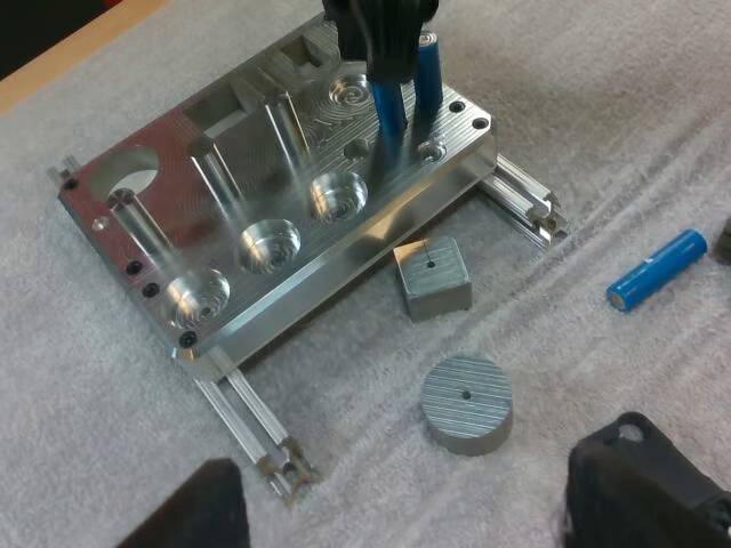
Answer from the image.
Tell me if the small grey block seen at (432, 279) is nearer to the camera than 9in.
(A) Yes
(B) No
B
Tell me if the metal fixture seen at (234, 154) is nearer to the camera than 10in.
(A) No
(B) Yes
A
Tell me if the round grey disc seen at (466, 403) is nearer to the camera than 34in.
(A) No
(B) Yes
B
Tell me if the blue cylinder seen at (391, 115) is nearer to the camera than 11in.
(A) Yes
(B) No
B
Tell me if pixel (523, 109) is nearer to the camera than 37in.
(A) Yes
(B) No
A
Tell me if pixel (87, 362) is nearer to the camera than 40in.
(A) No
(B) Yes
B
